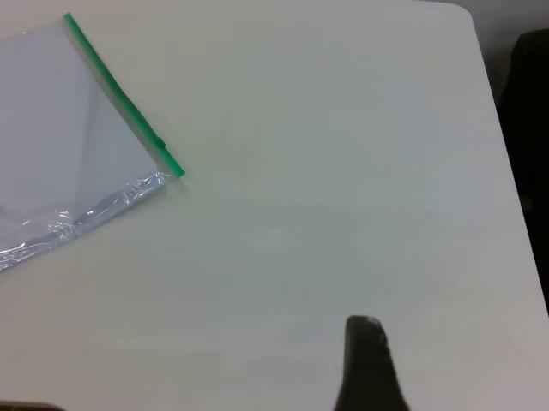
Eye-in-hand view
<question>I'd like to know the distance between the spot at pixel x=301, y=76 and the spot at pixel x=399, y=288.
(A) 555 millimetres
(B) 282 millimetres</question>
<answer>B</answer>
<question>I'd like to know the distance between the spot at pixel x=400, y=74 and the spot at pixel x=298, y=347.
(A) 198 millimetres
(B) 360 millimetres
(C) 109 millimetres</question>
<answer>B</answer>
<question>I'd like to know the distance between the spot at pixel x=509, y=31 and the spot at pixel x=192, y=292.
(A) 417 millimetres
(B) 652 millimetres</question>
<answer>B</answer>
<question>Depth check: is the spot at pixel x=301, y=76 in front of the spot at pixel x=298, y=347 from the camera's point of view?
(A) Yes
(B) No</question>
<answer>B</answer>
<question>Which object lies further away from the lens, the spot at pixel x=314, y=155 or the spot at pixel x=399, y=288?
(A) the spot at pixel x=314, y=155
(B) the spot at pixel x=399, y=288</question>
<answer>A</answer>
